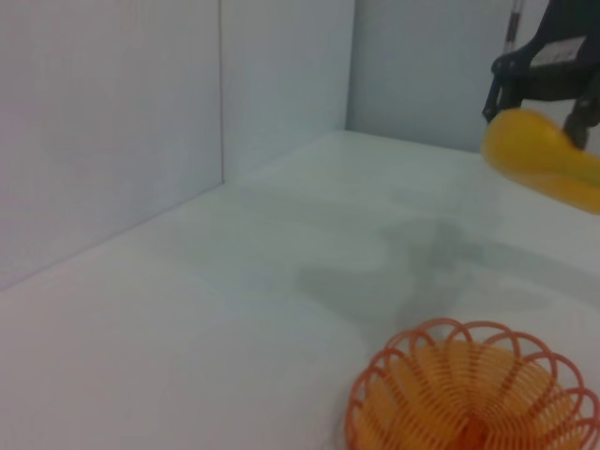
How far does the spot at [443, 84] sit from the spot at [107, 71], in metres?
I'd say 0.563 metres.
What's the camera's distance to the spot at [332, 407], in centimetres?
I'd estimate 37.2 centimetres.
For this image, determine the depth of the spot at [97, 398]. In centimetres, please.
It's roughly 37.3 centimetres from the lens.
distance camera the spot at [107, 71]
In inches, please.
Its depth is about 20.4 inches.
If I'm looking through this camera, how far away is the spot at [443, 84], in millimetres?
About 902 millimetres from the camera.
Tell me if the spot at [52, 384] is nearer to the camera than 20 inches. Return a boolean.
true
